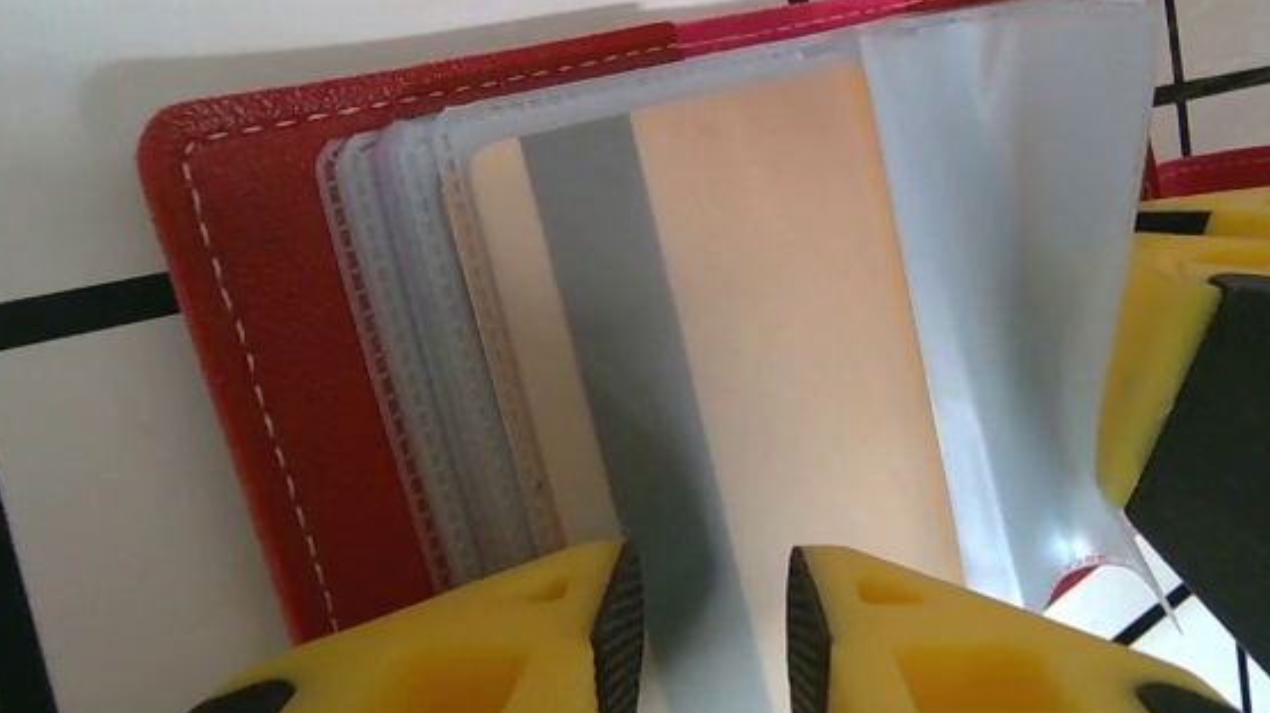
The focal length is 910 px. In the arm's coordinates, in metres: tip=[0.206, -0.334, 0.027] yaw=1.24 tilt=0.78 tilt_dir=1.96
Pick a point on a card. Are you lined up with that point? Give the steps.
Card: pixel (750, 343)
Spot straight below the gripper: (677, 570)
Offset right in the image: about 0.009 m
Offset up in the image: about 0.024 m
Image right, in the arm's axes = (cos(yaw), sin(yaw)) = (cos(1.24), sin(1.24)) = (0.325, 0.946)
Image up, in the arm's axes = (-sin(yaw), cos(yaw)) = (-0.946, 0.325)
Move = offset right * image right + offset up * image up = 0.009 * (0.325, 0.946) + 0.024 * (-0.946, 0.325) = (-0.020, 0.016) m
Target = tip + move = (0.206, -0.334) + (-0.020, 0.016) = (0.186, -0.318) m
Distance to move = sqrt((-0.020)^2 + 0.016^2) = 0.026 m
Lined up (within 0.02 m)? 0.026 >= 0.02, so no
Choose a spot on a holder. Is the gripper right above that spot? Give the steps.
Holder: pixel (238, 321)
Spot straight below the gripper: (677, 570)
Offset right in the image: about -0.044 m
Offset up in the image: about 0.028 m
Image right, in the arm's axes = (cos(yaw), sin(yaw)) = (cos(1.24), sin(1.24)) = (0.325, 0.946)
Image up, in the arm's axes = (-sin(yaw), cos(yaw)) = (-0.946, 0.325)
Move = offset right * image right + offset up * image up = -0.044 * (0.325, 0.946) + 0.028 * (-0.946, 0.325) = (-0.041, -0.033) m
Target = tip + move = (0.206, -0.334) + (-0.041, -0.033) = (0.165, -0.367) m
Distance to move = sqrt((-0.041)^2 + (-0.033)^2) = 0.053 m
Lined up (within 0.02 m)? 0.053 >= 0.02, so no
